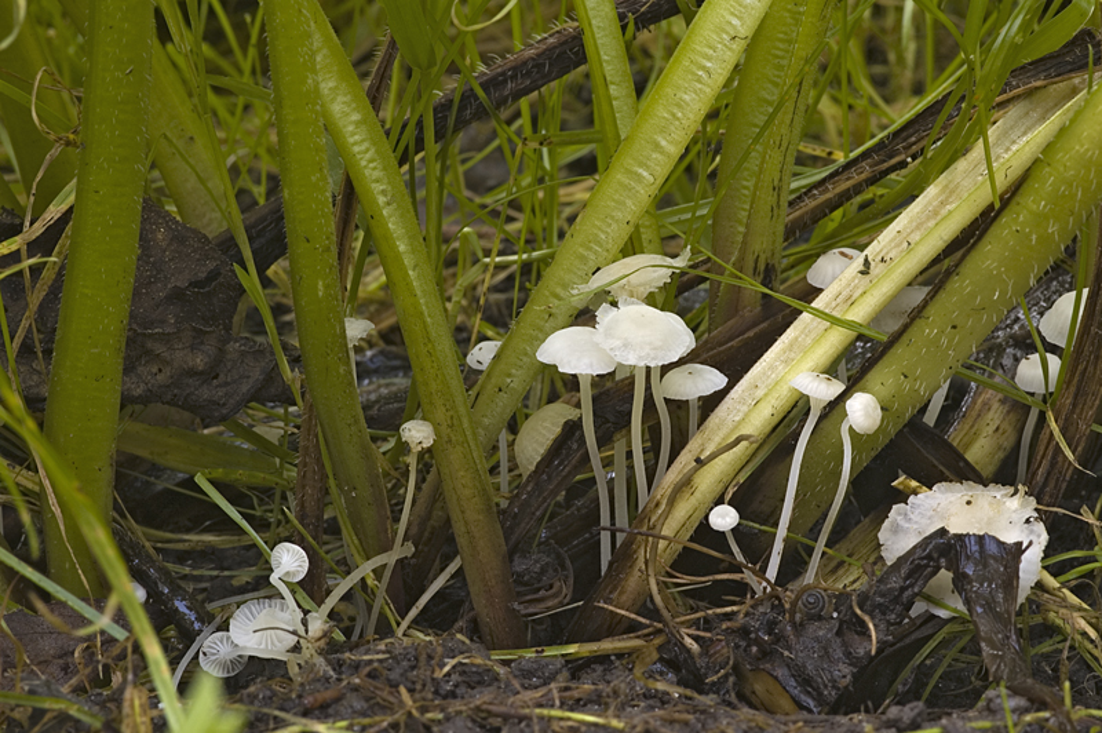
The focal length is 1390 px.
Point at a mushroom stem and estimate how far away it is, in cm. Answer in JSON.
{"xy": [597, 467], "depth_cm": 18.6}
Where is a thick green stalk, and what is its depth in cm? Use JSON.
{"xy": [824, 347], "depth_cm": 18.3}
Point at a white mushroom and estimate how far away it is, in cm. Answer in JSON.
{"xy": [586, 367], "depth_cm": 17.1}
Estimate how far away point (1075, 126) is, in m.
0.181
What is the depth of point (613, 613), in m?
0.184
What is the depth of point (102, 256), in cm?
16.6
